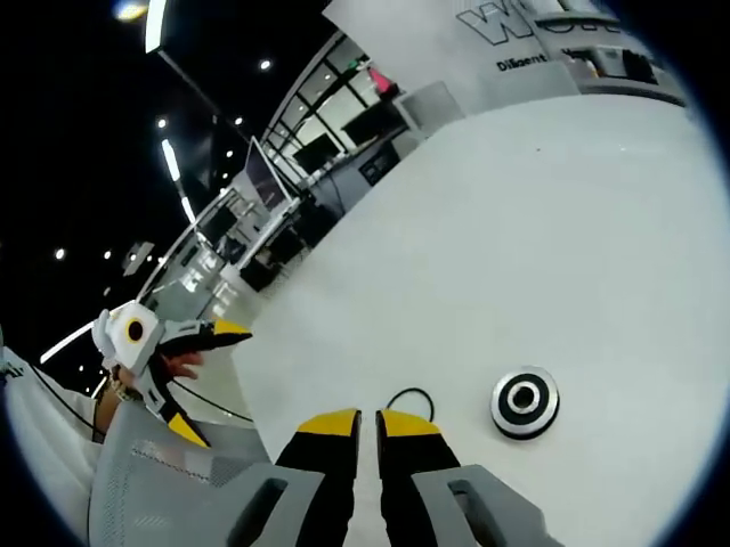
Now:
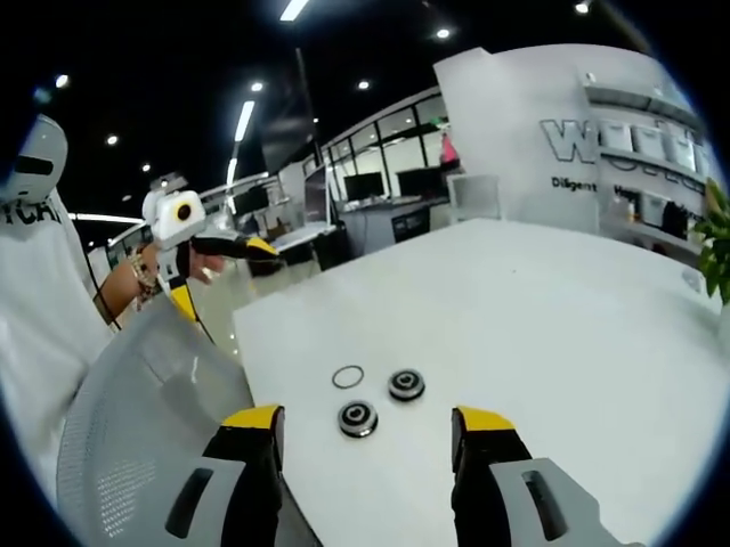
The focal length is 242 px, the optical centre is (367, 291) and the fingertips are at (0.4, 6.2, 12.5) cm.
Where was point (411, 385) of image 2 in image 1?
[536, 409]
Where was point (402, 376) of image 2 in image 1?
[513, 391]
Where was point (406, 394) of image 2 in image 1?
[533, 429]
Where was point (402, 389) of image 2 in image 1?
[520, 420]
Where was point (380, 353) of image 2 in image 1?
[437, 347]
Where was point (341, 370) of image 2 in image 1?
[395, 401]
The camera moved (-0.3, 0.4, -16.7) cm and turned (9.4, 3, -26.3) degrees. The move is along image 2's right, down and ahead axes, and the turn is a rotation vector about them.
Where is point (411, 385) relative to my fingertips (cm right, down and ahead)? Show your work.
Match in image 1: (536, 409)
Lens distortion: too large to triangulate
Estimated depth ≈ 25.7 cm
Right of the camera ≈ 4.9 cm
Down from the camera ≈ 10.8 cm
Offset = (right, down, depth) - fingertips = (4.9, 10.8, 25.7) - (0.4, 6.2, 12.5) = (4.5, 4.6, 13.2) cm
If I closed now, would that point be between the fingertips? no
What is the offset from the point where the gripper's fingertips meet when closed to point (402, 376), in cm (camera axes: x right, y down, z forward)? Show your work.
Match in image 1: (513, 391)
Lens distortion: too large to triangulate
Estimated depth ≈ 27.1 cm
Right of the camera ≈ 4.0 cm
Down from the camera ≈ 10.1 cm
Offset = (right, down, depth) - fingertips = (4.0, 10.1, 27.1) - (0.4, 6.2, 12.5) = (3.6, 3.9, 14.6) cm
If I closed now, would that point be between the fingertips? no
